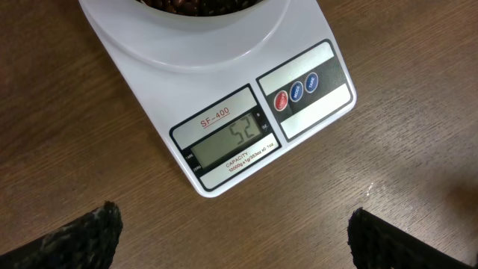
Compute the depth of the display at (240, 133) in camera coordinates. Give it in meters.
About 0.181m.
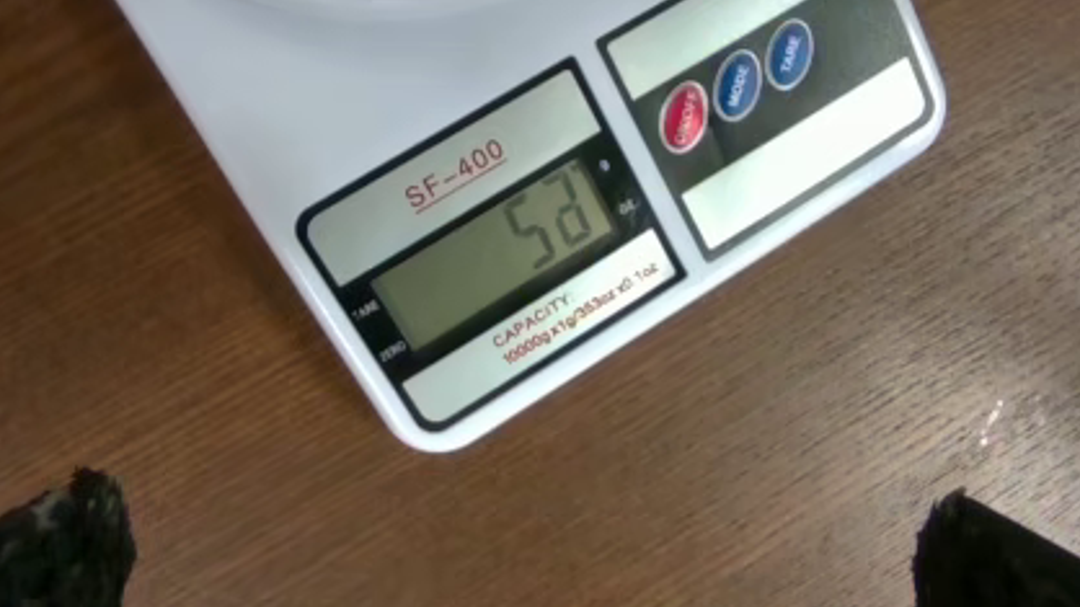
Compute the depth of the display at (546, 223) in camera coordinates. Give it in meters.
About 0.181m.
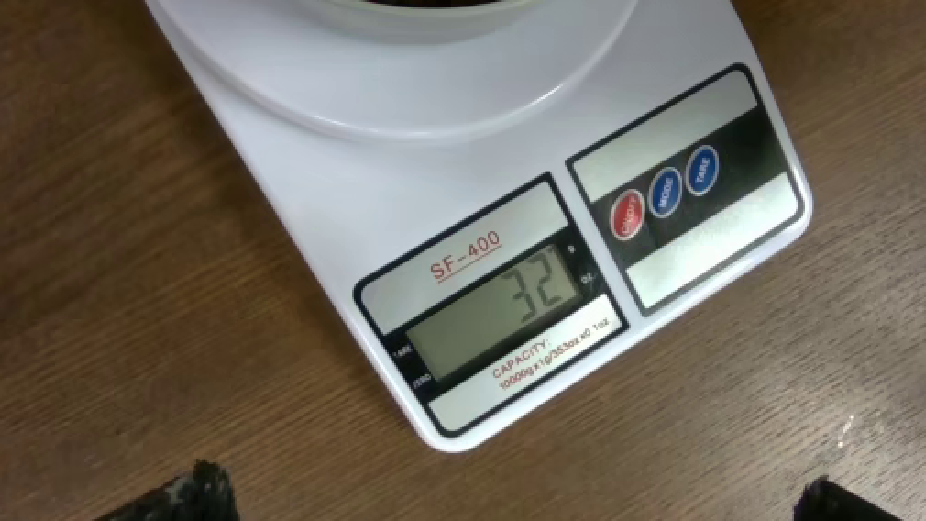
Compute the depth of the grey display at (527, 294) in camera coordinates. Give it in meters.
About 0.181m.
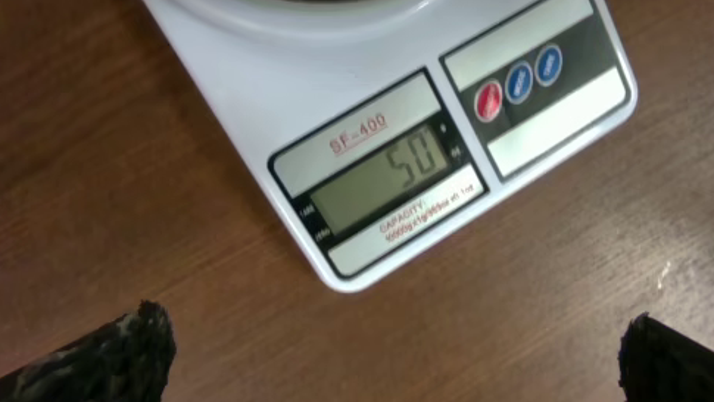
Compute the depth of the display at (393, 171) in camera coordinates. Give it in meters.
About 0.179m.
